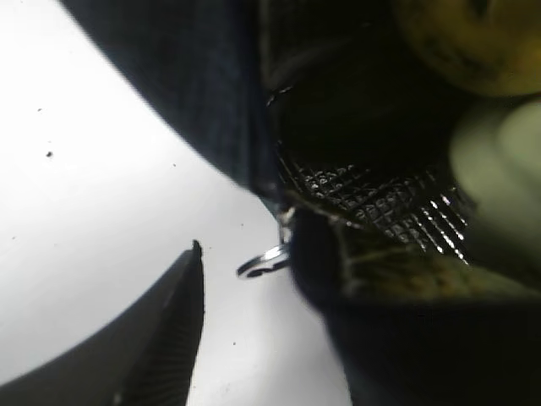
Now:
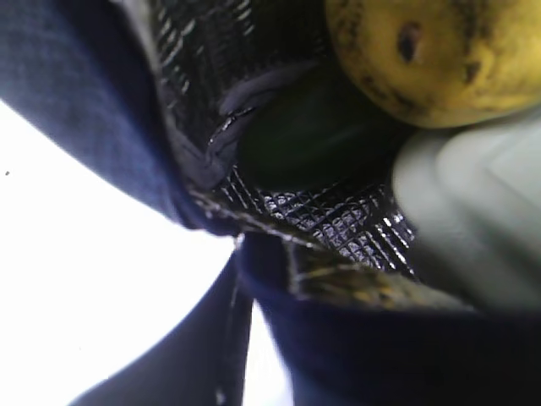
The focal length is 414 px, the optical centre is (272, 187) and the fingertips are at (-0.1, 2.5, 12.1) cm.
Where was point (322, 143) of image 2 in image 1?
[370, 118]
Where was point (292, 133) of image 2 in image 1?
[337, 108]
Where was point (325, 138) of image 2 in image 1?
[372, 113]
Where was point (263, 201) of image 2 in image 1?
[304, 180]
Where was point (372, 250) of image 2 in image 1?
[418, 233]
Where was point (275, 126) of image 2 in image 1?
[320, 102]
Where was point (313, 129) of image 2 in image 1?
[360, 104]
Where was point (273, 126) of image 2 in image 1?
[317, 102]
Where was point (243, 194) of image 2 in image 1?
[284, 172]
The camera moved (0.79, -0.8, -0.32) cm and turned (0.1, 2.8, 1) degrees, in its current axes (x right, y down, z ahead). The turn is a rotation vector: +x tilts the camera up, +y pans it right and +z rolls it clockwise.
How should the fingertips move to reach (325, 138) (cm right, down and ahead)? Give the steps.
Match in image 1: (372, 113)
Lens distortion: small
Corrected for the turn = (372, 113) rotated by (-0.1, -2.8, -1) degrees = (350, 113)
Parallax in x = 350 - 325 = 25 px
Pixels from centre = 350 - 272 = 78 px
Depth = (focal length * move right - pixels from centre * move ahead) / parallax = (414 * 0.79 - 78 * (-0.32)) / 25 = (327.06 - (-24.96)) / 25 = 352.02 / 25 = 14.1 cm
Right of the camera = (x - centre x) * depth / focal length = (325 - 272) * 14.1 / 414 = 1.8 cm
Down from the camera = (y - centre y) * depth / focal length = (138 - 187) * 14.1 / 414 = -1.7 cm
Offset = (right, down, depth) - fingertips = (1.8, -1.7, 14.1) - (-0.1, 2.5, 12.1) = (1.9, -4.2, 2.0) cm
Between the fingers? no
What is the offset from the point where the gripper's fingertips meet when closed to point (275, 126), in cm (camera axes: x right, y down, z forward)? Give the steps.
Match in image 1: (320, 102)
Lens distortion: small
Corrected for the turn = (320, 102) rotated by (-0.1, -2.8, -1) degrees = (298, 102)
Parallax in y = 102 - 126 = -24 px
Pixels from centre = 102 - 187 = -85 px
Depth = (focal length * move down - pixels from centre * move ahead) / parallax = (414 * (-0.8) - (-85) * (-0.32)) / (-24) = (-331.2 - 27.2) / (-24) = -358.4 / (-24) = 14.9 cm
Right of the camera = (x - centre x) * depth / focal length = (275 - 272) * 14.9 / 414 = 0.1 cm
Down from the camera = (y - centre y) * depth / focal length = (126 - 187) * 14.9 / 414 = -2.2 cm
Offset = (right, down, depth) - fingertips = (0.1, -2.2, 14.9) - (-0.1, 2.5, 12.1) = (0.2, -4.7, 2.8) cm
Between the fingers? no
